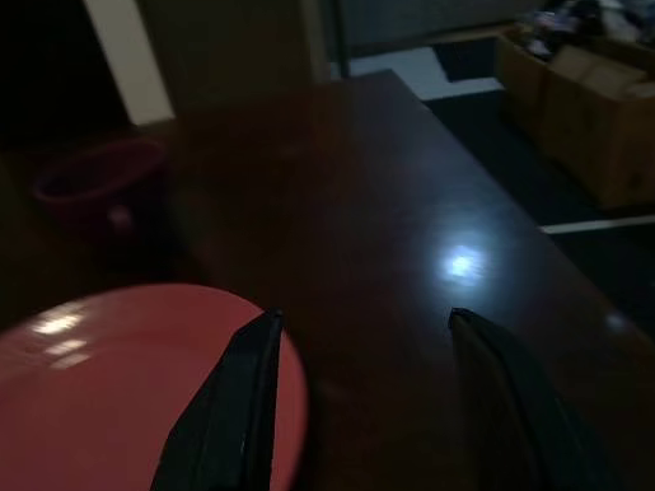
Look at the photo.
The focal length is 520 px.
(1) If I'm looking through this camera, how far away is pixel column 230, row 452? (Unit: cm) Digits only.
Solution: 6.7
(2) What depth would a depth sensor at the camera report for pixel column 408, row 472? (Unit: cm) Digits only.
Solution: 21.0
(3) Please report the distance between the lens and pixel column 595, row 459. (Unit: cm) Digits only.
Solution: 6.9
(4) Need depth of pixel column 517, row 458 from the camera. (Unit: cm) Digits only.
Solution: 7.4
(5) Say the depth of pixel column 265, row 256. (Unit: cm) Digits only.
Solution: 36.6
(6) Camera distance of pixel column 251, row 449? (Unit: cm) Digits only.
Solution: 7.0
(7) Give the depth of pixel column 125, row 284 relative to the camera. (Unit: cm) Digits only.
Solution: 36.6
